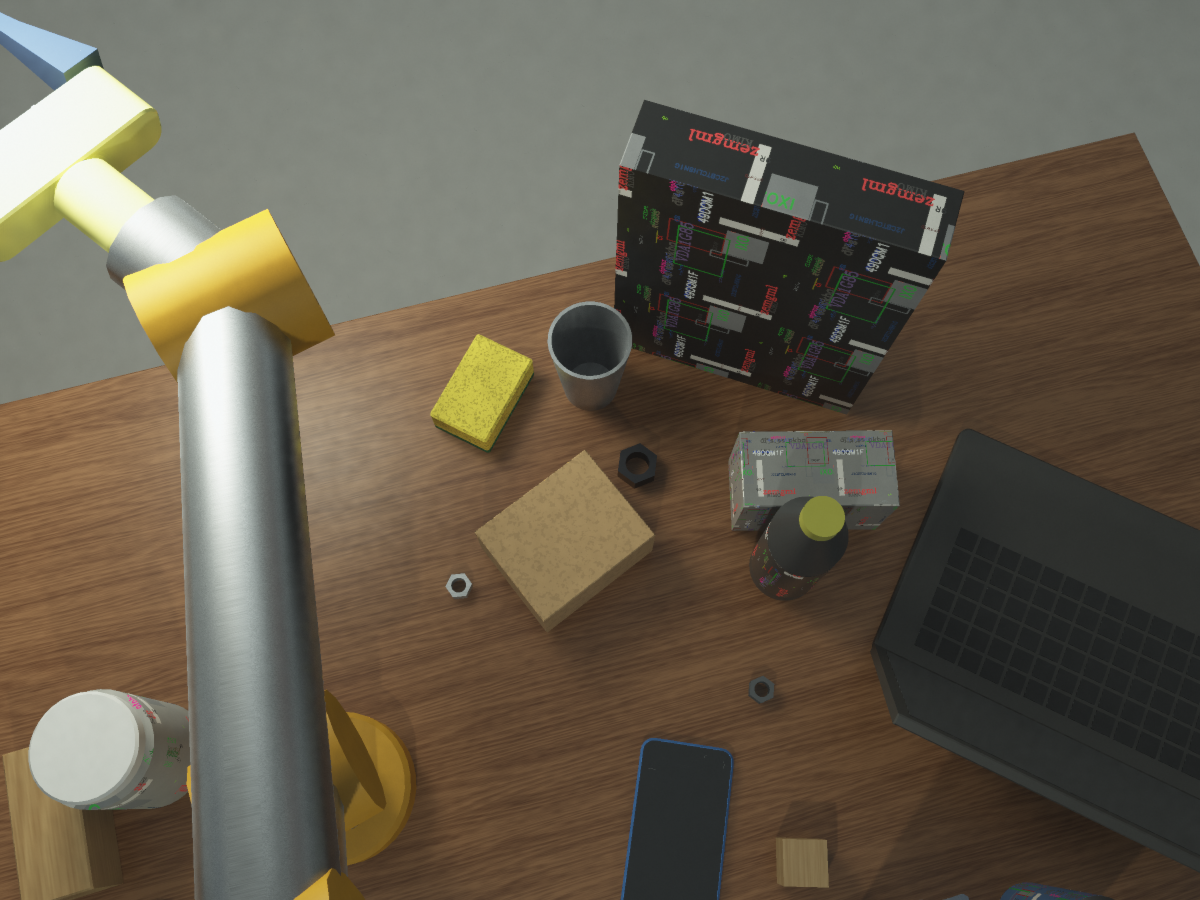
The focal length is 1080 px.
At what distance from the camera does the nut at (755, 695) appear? 34.8 inches.
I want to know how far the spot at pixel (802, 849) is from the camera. 32.5 inches.
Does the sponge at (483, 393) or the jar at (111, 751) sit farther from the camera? The sponge.
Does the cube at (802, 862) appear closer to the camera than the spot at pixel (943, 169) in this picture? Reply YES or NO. YES.
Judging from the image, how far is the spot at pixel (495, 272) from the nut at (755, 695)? 46.7 inches.
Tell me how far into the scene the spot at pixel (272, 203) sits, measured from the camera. 76.7 inches.
